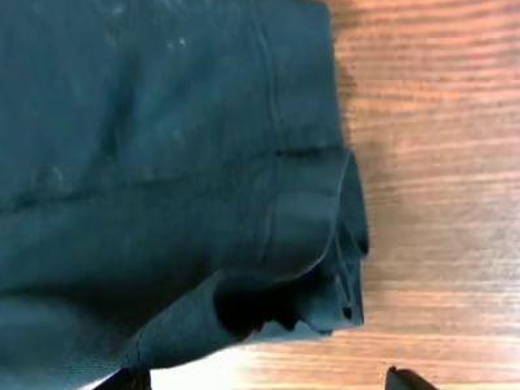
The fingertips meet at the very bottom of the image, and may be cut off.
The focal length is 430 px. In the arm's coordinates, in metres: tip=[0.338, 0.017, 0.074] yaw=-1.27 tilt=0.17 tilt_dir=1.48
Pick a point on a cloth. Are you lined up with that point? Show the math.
Cloth: pixel (109, 226)
Spot straight below the gripper: (299, 248)
Error right in the picture: about -0.086 m
Error up in the picture: about 0.000 m
Picture right, in the arm's axes = (cos(yaw), sin(yaw)) = (cos(-1.27), sin(-1.27)) = (0.296, -0.955)
Picture up, in the arm's axes = (-sin(yaw), cos(yaw)) = (0.955, 0.296)
Move = error right * picture right + error up * picture up = -0.086 * (0.296, -0.955) + 0.000 * (0.955, 0.296) = (-0.025, 0.082) m
Target = tip + move = (0.338, 0.017) + (-0.025, 0.082) = (0.313, 0.099) m
Distance to move = sqrt((-0.025)^2 + 0.082^2) = 0.086 m
Lined up (within 0.02 m)? 0.086 >= 0.02, so no
